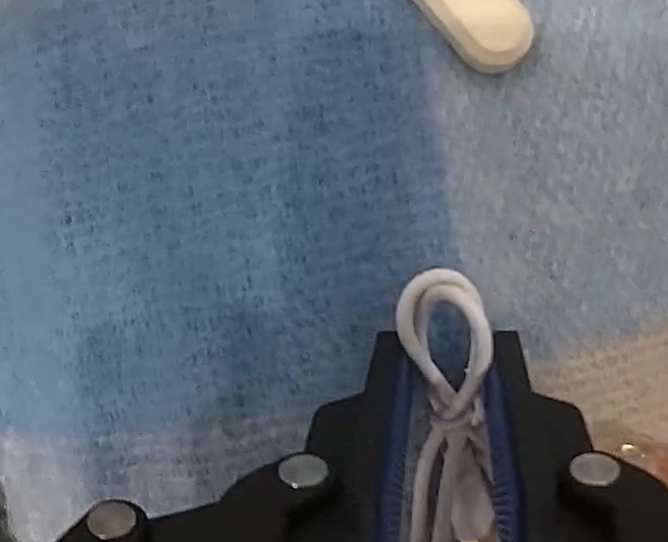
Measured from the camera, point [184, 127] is 141 mm away.
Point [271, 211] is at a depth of 140 mm.
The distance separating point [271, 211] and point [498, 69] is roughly 60 mm.
